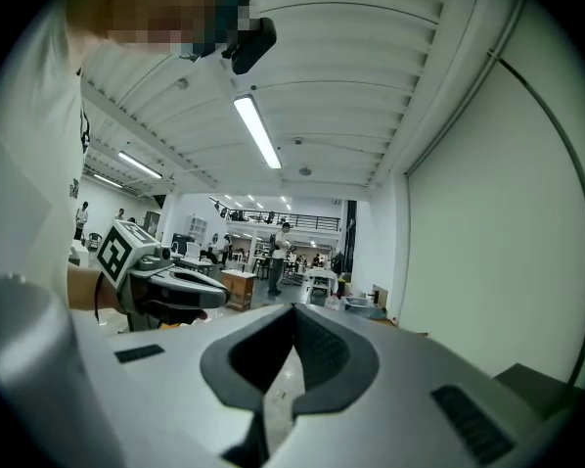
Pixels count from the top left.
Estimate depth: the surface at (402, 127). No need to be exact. Maybe 1.28 m.
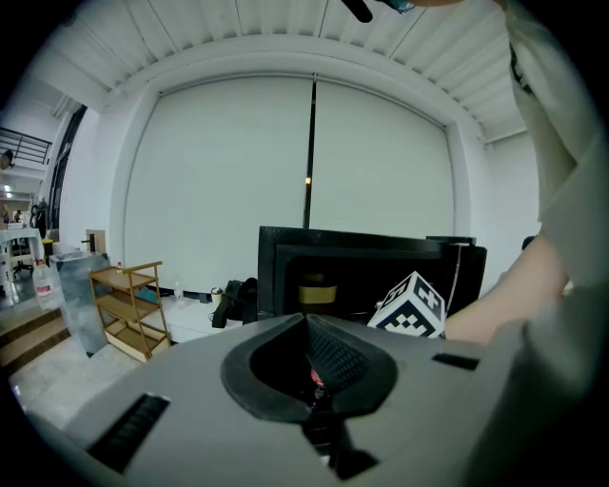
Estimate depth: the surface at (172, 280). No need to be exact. Maybe 0.98 m.
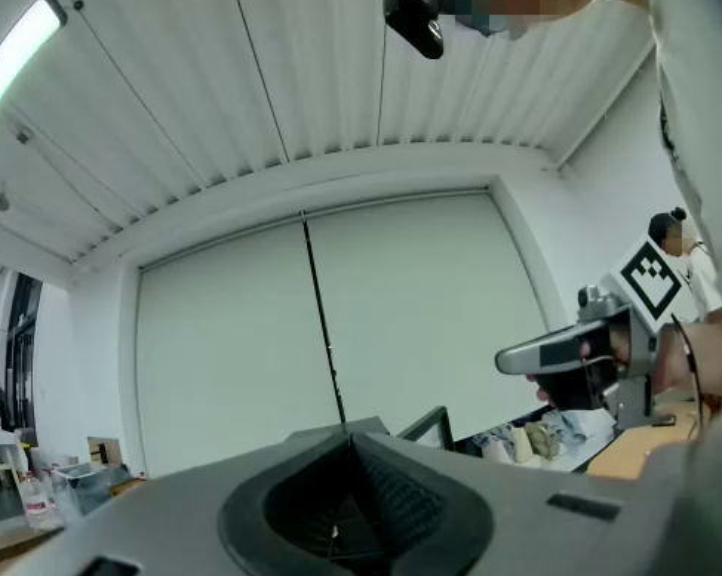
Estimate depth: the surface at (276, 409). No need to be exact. Maybe 1.35 m.
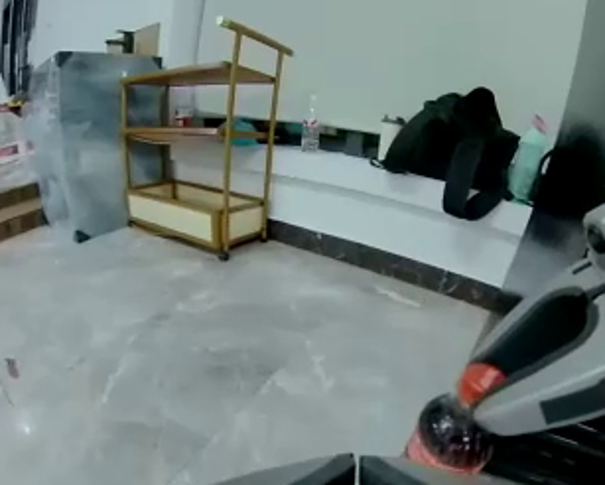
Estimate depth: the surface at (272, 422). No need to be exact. Maybe 0.51 m.
